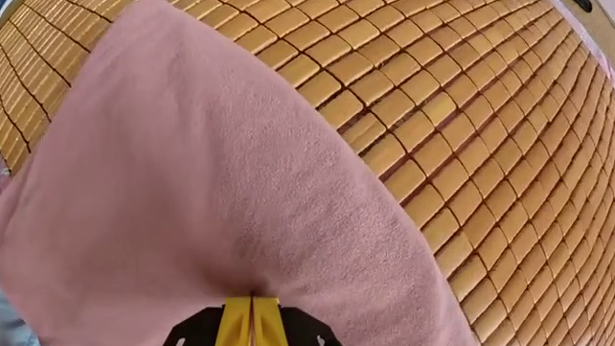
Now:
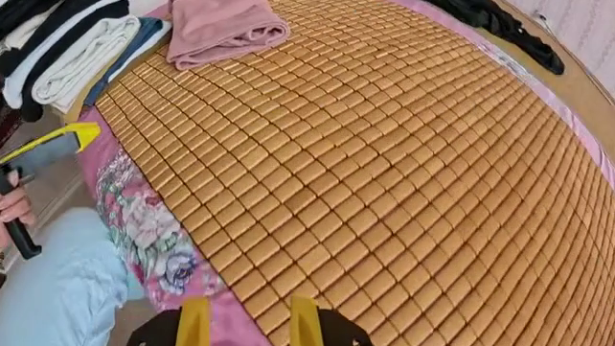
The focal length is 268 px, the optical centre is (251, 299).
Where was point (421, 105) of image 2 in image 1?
[417, 5]
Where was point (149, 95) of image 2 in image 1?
[19, 47]
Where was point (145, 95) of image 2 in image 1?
[15, 48]
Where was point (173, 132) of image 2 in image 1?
[37, 96]
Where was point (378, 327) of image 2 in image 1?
out of view
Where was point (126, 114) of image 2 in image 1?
out of view
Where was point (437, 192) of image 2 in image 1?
[442, 155]
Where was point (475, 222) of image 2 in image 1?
[496, 210]
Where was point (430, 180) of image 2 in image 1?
[432, 133]
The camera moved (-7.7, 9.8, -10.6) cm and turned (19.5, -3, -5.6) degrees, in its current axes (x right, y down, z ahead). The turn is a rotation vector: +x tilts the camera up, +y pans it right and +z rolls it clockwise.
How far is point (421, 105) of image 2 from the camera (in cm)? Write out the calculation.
In image 1: (417, 5)
Lens distortion: too large to triangulate
Depth by eye: about 29.2 cm
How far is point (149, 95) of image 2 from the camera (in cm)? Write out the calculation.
In image 1: (19, 47)
Lens distortion: too large to triangulate
Depth by eye: about 39.7 cm
